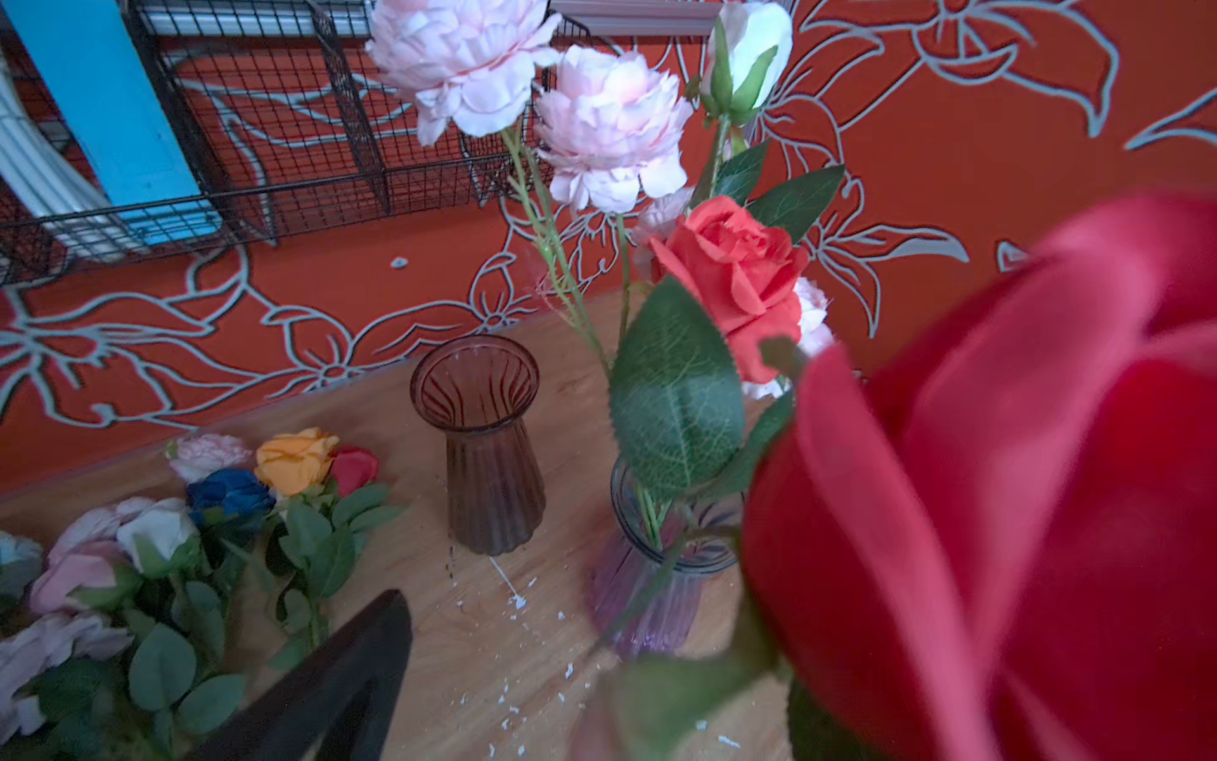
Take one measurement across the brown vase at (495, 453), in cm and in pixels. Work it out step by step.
Actual size ≈ 21.3 cm
Edge pixels: (460, 338), (522, 543)
Size in pixels = √((522 - 460)² + (543 - 338)²) = 214 px
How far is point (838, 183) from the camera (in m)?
0.230
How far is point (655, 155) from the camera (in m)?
0.188
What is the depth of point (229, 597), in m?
0.397
